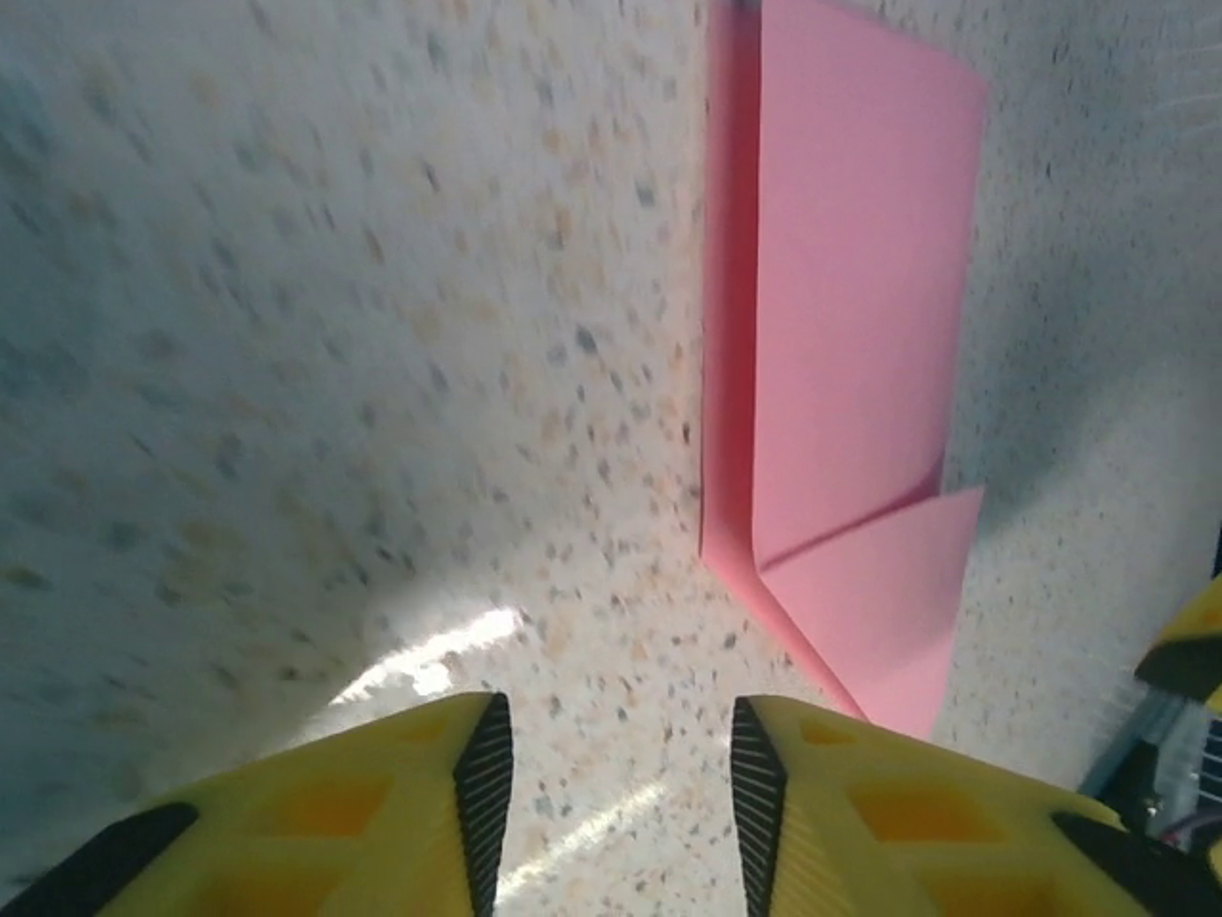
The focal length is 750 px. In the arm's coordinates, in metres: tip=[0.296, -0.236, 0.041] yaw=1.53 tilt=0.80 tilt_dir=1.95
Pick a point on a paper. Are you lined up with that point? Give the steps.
Paper: pixel (846, 125)
Where the gripper would land if it went straight down: (489, 654)
Gap right in the picture ≈ 0.088 m
Gap up in the picture ≈ 0.092 m
Picture right, in the arm's axes = (cos(yaw), sin(yaw)) = (cos(1.53), sin(1.53)) = (0.041, 0.999)
Picture up, in the arm's axes = (-sin(yaw), cos(yaw)) = (-0.999, 0.041)
Move = gap right × picture right + gap up × picture up = 0.088 × (0.041, 0.999) + 0.092 × (-0.999, 0.041) = (-0.088, 0.092) m
Goal = tip + move = (0.296, -0.236) + (-0.088, 0.092) = (0.208, -0.144) m
Distance to move = √((-0.088)² + 0.092²) = 0.127 m
Lined up (within 0.02 m)? 0.127 ≥ 0.02, so no
